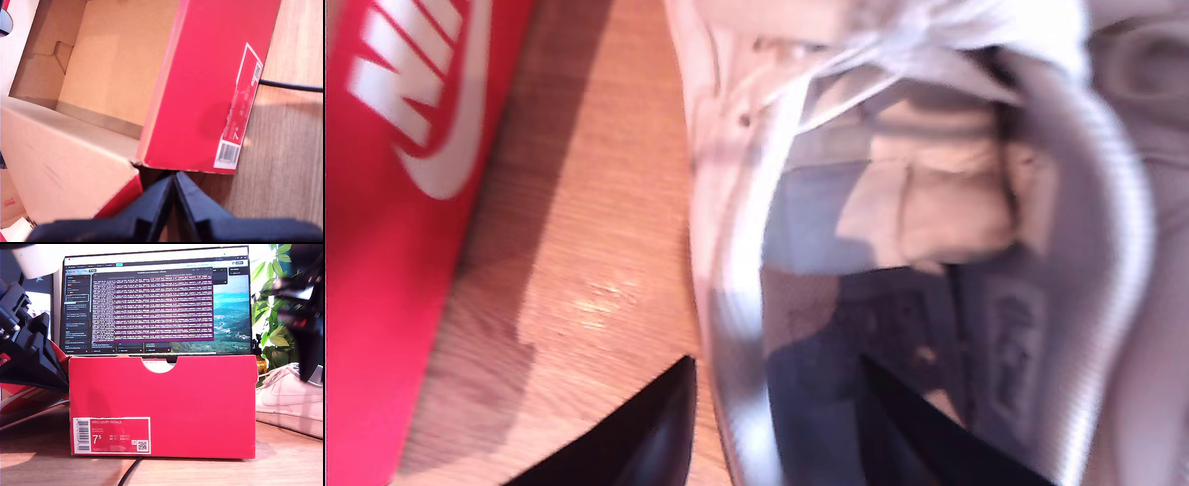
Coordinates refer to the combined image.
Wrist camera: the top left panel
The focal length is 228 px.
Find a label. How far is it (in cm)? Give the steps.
Pixel: (242, 108)
Edges: (224, 168), (254, 52)
Apparent size = √((254 - 224)² + (168 - 52)²) = 120 px
True size ≈ 8.8 cm
Depth = focal length × true size / apparent size = 228 × 8.8 / 120 = 16.7 cm
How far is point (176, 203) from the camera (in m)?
0.117
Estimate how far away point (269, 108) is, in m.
0.186
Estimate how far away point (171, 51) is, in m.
0.101
